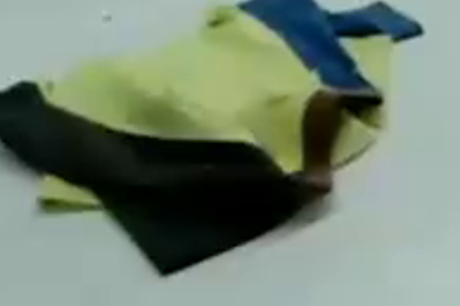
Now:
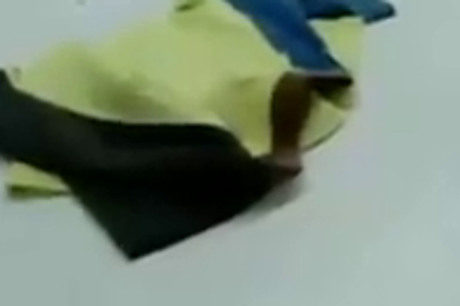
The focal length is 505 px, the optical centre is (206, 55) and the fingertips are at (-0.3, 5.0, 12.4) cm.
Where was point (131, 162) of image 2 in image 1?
[163, 177]
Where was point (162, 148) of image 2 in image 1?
[194, 164]
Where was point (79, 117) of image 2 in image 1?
[113, 132]
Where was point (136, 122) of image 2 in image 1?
[169, 137]
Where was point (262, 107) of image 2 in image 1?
[293, 125]
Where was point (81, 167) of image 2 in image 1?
[113, 181]
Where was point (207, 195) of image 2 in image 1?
[238, 212]
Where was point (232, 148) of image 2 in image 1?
[264, 166]
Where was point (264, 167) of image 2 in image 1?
[294, 184]
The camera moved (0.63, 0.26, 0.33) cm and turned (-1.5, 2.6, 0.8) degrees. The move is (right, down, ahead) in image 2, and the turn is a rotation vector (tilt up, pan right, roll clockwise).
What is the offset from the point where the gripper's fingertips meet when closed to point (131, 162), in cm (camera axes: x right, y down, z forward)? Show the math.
Match in image 1: (163, 177)
Lens distortion: too large to triangulate
Estimated depth ≈ 28.3 cm
Right of the camera ≈ -4.3 cm
Down from the camera ≈ 6.2 cm
From the fingertips = (right, down, depth) - fingertips = (-4.3, 6.2, 28.3) - (-0.3, 5.0, 12.4) = (-4.0, 1.2, 15.9) cm
Between the fingers? no
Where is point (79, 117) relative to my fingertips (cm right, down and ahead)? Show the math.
Match in image 1: (113, 132)
Lens distortion: small
Corrected for the turn = (113, 132) rotated by (1.5, -2.6, -0.8) degrees = (90, 121)
Shift in x = 90 - 79 = 11 px
Pixels from centre = 90 - 206 = -116 px
Depth = (focal length · move right - pixels from centre · move ahead) / shift = (505 · 0.63 - (-116) · 0.33) / 11 = (318.15 - (-38.28)) / 11 = 356.43 / 11 = 32.4 cm
Right of the camera ≈ -8.4 cm
Down from the camera ≈ 4.1 cm
From the fingertips = (right, down, depth) - fingertips = (-8.4, 4.1, 32.4) - (-0.3, 5.0, 12.4) = (-8.1, -0.9, 20.0) cm
Between the fingers? no
